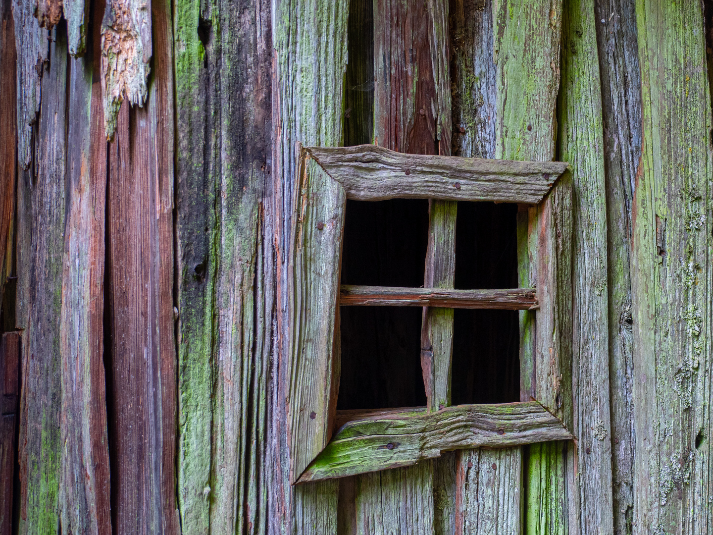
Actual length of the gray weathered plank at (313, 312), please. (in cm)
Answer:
59.5 cm
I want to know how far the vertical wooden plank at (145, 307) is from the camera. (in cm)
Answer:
110.4 cm
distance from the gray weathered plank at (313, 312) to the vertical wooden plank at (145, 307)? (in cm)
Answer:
33.0 cm
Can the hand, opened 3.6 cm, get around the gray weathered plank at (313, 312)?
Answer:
No
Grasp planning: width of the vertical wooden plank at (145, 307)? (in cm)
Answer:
10.9 cm
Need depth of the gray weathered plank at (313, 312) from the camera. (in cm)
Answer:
104.9 cm
